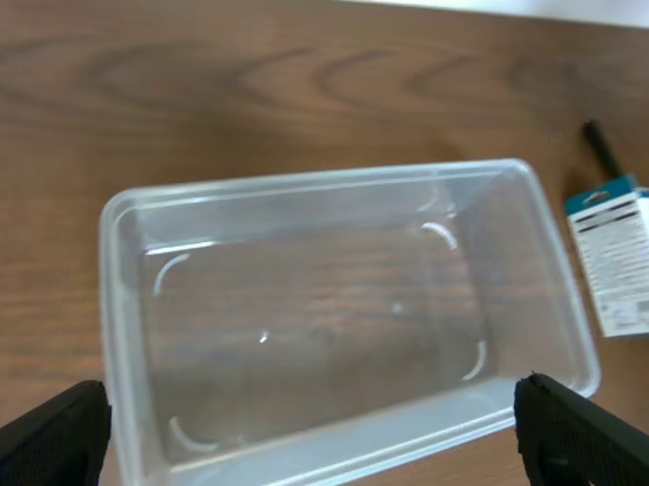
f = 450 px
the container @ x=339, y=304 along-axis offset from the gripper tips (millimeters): 248
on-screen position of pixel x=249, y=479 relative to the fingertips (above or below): below
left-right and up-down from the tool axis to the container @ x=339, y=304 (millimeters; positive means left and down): [-10, 146]
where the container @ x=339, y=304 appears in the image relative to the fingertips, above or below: above
